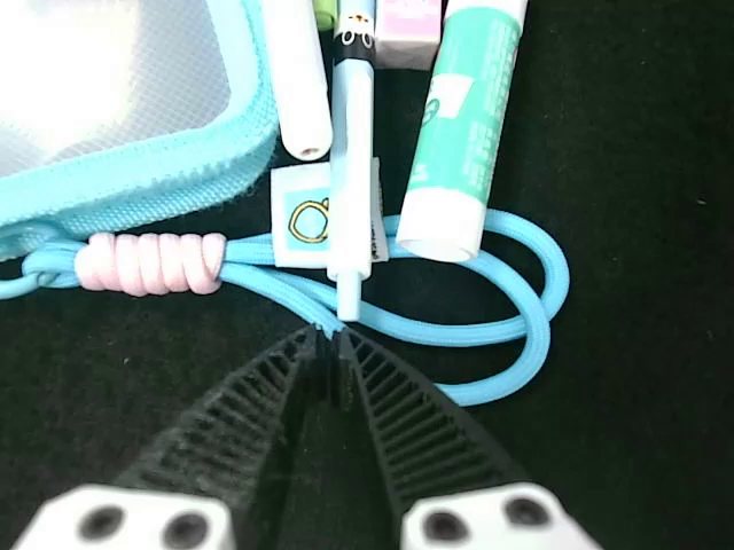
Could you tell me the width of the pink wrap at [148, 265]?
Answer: 1.5 cm
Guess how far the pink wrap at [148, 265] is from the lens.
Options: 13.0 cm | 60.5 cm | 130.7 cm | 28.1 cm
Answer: 13.0 cm
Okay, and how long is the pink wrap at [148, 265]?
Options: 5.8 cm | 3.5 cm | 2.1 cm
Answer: 3.5 cm
